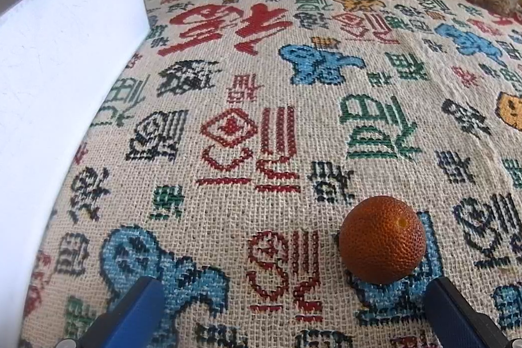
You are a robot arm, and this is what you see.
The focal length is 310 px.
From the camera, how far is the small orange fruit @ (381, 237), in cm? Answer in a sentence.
The estimated depth of the small orange fruit @ (381, 237) from the camera is 9.7cm.
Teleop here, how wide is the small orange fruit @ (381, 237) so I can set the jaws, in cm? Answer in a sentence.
For the small orange fruit @ (381, 237), the width is 3.0cm.
